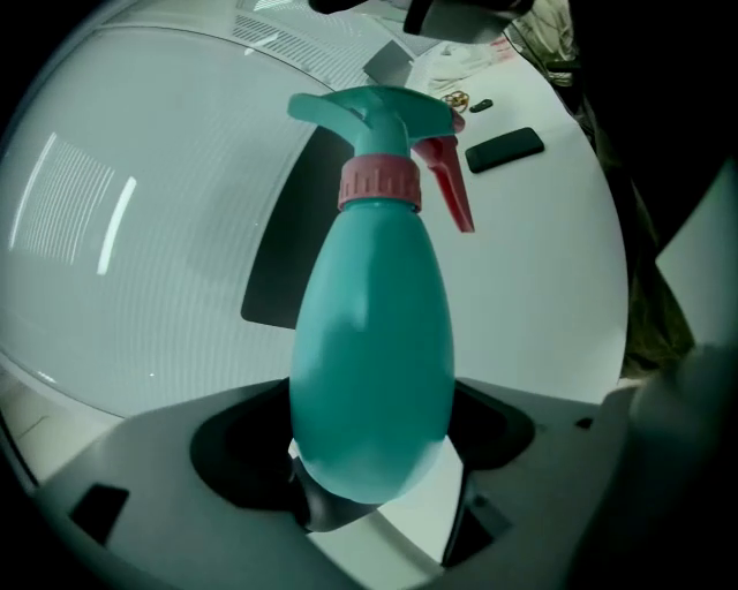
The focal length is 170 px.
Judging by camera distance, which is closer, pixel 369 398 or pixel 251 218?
pixel 369 398

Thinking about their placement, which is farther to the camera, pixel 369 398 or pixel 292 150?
pixel 292 150

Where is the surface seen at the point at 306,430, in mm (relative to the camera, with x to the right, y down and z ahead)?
(-30, 64, 67)

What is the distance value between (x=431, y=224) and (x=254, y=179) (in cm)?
47.8

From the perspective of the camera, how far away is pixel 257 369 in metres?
0.429

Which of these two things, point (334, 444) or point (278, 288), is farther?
point (278, 288)

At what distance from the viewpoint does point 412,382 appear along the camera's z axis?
2.39 inches

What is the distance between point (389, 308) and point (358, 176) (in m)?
0.060

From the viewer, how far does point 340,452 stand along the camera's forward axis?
0.198 feet

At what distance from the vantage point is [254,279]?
37.0cm

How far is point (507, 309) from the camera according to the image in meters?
0.202

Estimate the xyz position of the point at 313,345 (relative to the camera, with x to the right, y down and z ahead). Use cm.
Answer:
(-2.3, 2.1, 6.8)

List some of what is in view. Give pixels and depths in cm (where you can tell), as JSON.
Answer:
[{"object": "pink collar", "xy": [379, 184], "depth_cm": 6.6}, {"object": "teal spray bottle", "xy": [370, 347], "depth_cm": 6.0}, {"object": "black phone", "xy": [502, 146]}, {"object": "red trigger", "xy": [451, 194]}]

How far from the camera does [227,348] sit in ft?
1.239

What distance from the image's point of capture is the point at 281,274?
411mm

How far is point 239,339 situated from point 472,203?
623 mm

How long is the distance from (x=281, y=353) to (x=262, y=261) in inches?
10.77

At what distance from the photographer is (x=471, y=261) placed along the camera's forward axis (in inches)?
10.18
